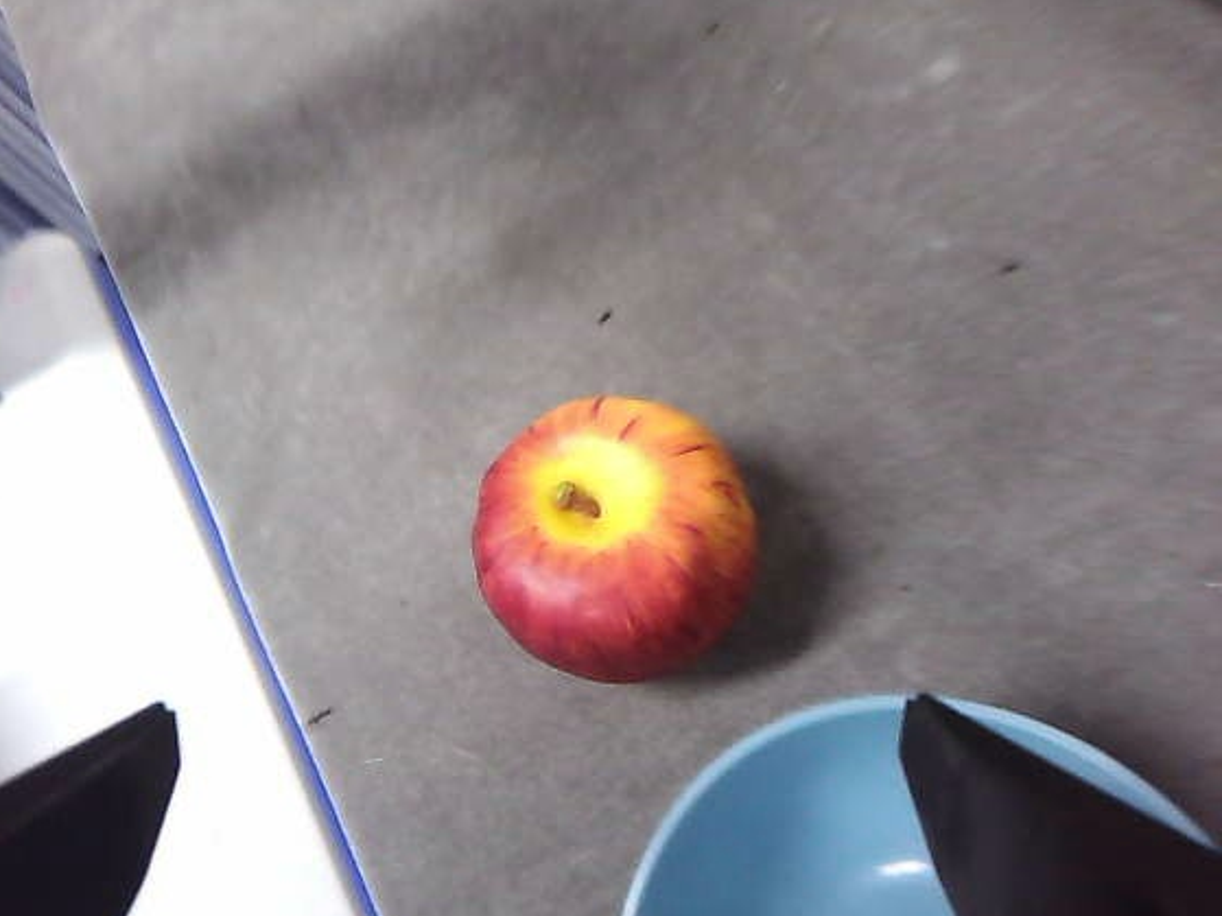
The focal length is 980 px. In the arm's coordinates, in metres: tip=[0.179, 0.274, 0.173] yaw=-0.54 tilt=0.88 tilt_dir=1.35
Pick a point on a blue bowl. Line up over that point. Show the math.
Blue bowl: pixel (785, 890)
Where the gripper would land: (713, 835)
Error right in the image ≈ 0.010 m
Error up in the image ≈ -0.009 m
Image right, in the arm's axes = (cos(yaw), sin(yaw)) = (cos(-0.54), sin(-0.54)) = (0.858, -0.514)
Image up, in the arm's axes = (-sin(yaw), cos(yaw)) = (0.514, 0.858)
Move = error right × image right + error up × image up = 0.010 × (0.858, -0.514) + (-0.009) × (0.514, 0.858) = (0.004, -0.013) m
Target = tip + move = (0.179, 0.274) + (0.004, -0.013) = (0.183, 0.261) m
Length of the move = √(0.004² + (-0.013)²) = 0.014 m
Lined up before moving (within 0.02 m)? 0.014 < 0.02, so yes
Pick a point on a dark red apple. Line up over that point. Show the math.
Dark red apple: pixel (615, 536)
Where the gripper would land: (713, 835)
Error right in the image ≈ -0.016 m
Error up in the image ≈ 0.065 m
Image right, in the arm's axes = (cos(yaw), sin(yaw)) = (cos(-0.54), sin(-0.54)) = (0.858, -0.514)
Image up, in the arm's axes = (-sin(yaw), cos(yaw)) = (0.514, 0.858)
Move = error right × image right + error up × image up = -0.016 × (0.858, -0.514) + 0.065 × (0.514, 0.858) = (0.020, 0.064) m
Target = tip + move = (0.179, 0.274) + (0.020, 0.064) = (0.199, 0.338) m
Length of the move = √(0.020² + 0.064²) = 0.067 m
Lined up before moving (within 0.02 m)? 0.067 ≥ 0.02, so no
